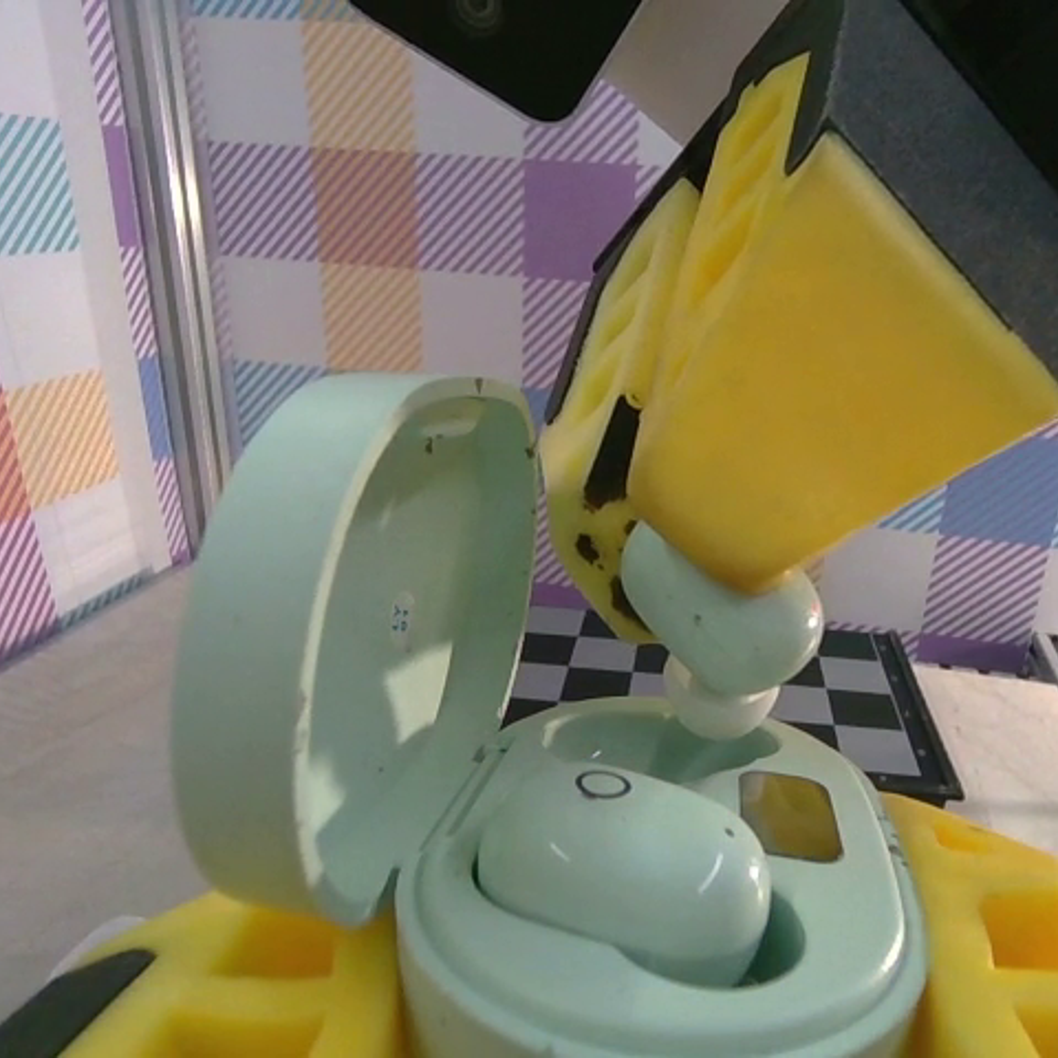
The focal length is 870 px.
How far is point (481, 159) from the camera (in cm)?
66.3
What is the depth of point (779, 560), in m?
0.079
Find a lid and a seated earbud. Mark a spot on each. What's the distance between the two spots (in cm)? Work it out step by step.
Lid: at (353, 622), depth ≈ 7.4 cm
Seated earbud: at (618, 858), depth ≈ 5.6 cm
Gap across the image ≈ 2.7 cm
Depth gap = 7.4 - 5.6 = 1.8 cm
Distance = √(gap across the image² + depth gap²) = √(2.7² + 1.8²) = 3.2 cm
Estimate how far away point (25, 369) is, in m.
0.605
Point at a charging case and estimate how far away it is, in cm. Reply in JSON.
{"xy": [344, 761], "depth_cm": 7.0}
